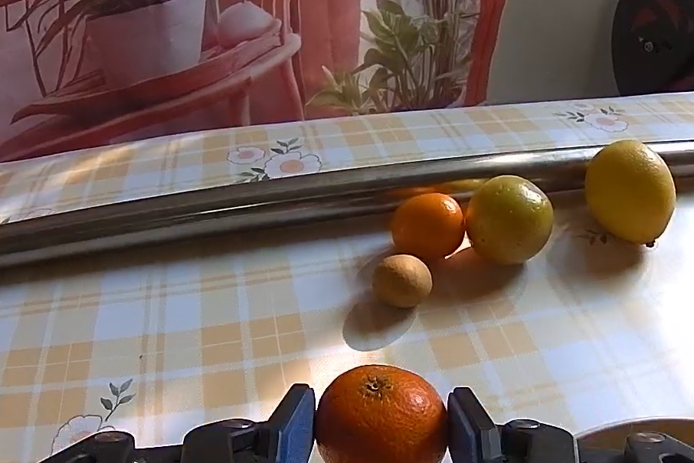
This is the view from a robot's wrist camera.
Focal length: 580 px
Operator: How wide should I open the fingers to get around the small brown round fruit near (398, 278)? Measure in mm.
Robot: Around 29 mm across.
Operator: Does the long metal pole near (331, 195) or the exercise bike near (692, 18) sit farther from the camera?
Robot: I think the exercise bike.
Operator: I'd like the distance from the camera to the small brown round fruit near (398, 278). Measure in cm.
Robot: Somewhere near 26.8 cm.
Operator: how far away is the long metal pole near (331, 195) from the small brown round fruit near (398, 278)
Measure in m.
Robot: Straight line: 0.076 m.
